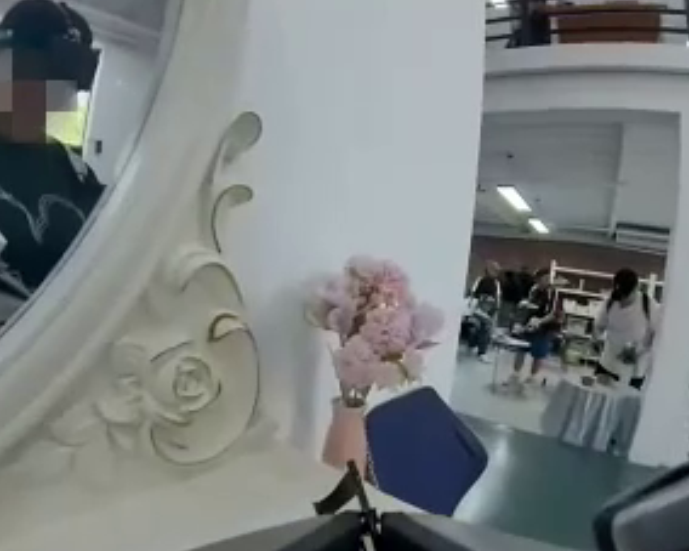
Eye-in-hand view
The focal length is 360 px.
<question>How much distance separates the camera from the point at (280,455) (m)? No need to be exact. Answer in JSON.</question>
<answer>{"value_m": 0.35}</answer>
<question>between the point at (687,331) and the point at (124,178) which is further from camera
Answer in JSON.</question>
<answer>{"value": "point at (687,331)"}</answer>
<question>In three-dimensional space, how far apart are the point at (124,178) and the point at (78,234) (m)? No need to be exact. Answer in JSON.</question>
<answer>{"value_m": 0.05}</answer>
<question>how far away is the point at (149,144) from the camera in this shot
(Unit: m) No need to be exact. Answer in JSON.</question>
<answer>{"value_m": 0.25}</answer>
<question>What is the depth value of the point at (372,438) (m)? No need to be exact. Answer in JSON.</question>
<answer>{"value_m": 0.58}</answer>
<question>Of the point at (78,234) and the point at (641,401), which sits deeper in the scene? Answer in JSON.</question>
<answer>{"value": "point at (641,401)"}</answer>
